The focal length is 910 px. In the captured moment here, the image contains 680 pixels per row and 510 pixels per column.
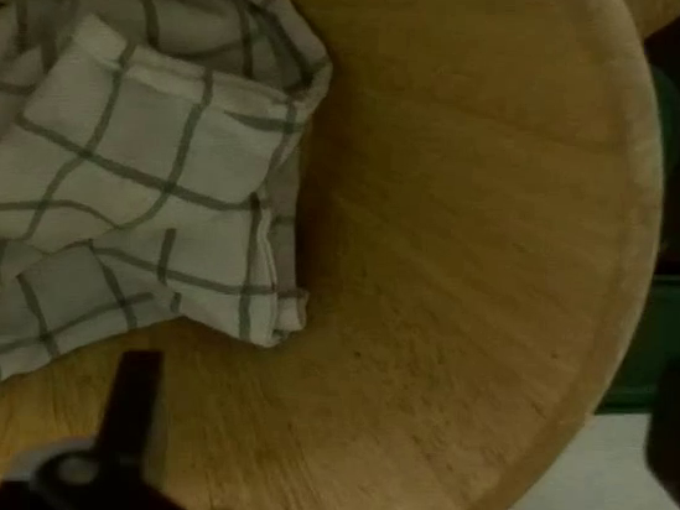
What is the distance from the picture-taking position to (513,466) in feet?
1.071

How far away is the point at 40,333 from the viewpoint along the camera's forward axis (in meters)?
0.382

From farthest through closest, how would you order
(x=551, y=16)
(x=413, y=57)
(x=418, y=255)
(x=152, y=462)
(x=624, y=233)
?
(x=418, y=255) → (x=413, y=57) → (x=624, y=233) → (x=551, y=16) → (x=152, y=462)

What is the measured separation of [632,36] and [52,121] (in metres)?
0.182

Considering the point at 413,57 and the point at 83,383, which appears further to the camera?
the point at 83,383

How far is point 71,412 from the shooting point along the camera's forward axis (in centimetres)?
37.1

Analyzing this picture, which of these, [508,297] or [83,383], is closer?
[508,297]

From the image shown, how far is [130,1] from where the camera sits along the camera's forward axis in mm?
314

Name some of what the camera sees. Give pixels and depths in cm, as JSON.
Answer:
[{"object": "wooden bowl", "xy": [452, 207], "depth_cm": 34.1}]

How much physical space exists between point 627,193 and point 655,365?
0.902 ft

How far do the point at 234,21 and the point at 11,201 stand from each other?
0.350 ft

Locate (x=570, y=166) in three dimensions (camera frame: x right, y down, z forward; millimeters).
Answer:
(69, -27, 287)

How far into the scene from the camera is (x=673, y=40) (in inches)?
16.82

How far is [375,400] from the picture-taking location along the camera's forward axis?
363 millimetres

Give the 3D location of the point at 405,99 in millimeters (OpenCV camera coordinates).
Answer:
(23, -57, 341)

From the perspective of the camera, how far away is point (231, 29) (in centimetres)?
33.9

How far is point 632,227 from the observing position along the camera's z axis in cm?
28.2

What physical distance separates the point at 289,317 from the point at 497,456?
0.328 ft
